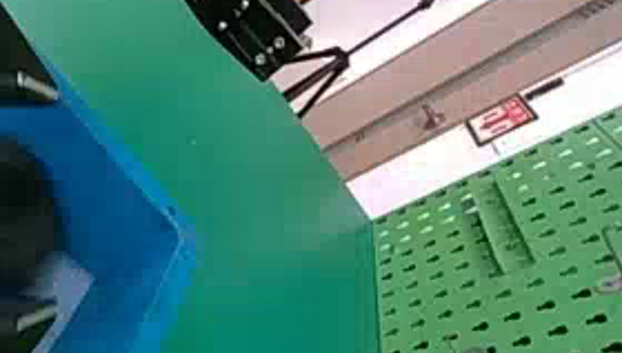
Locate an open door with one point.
Not in frame
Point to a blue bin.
(129,320)
